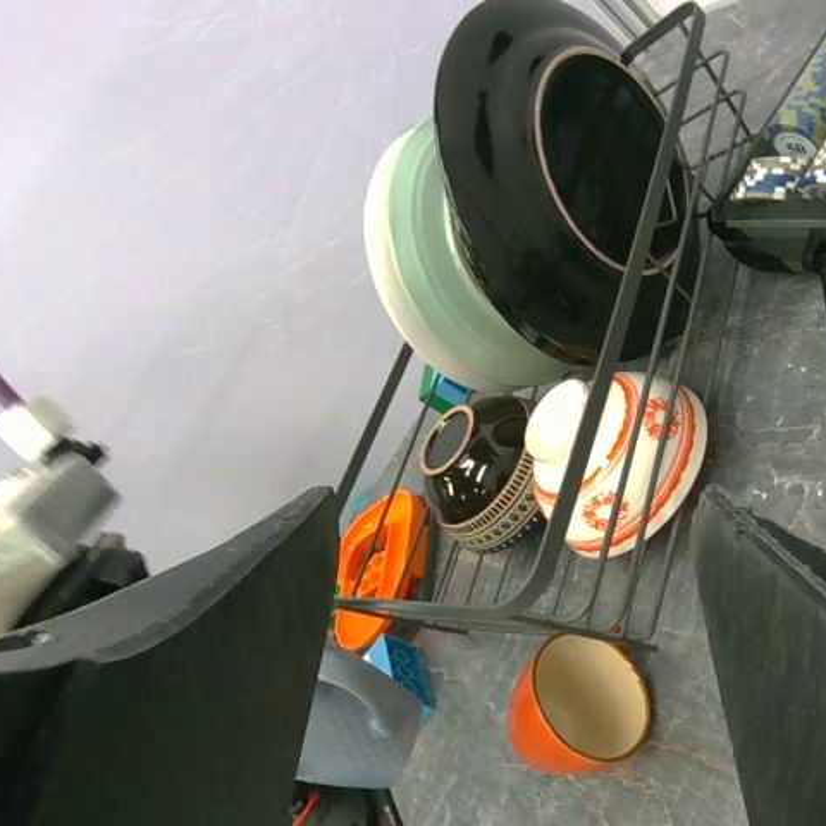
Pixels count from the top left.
Would a 5 centimetres slot accommodate the orange cup located at (579, 718) widthwise? Write 1 for yes and 0 for no.
=> 0
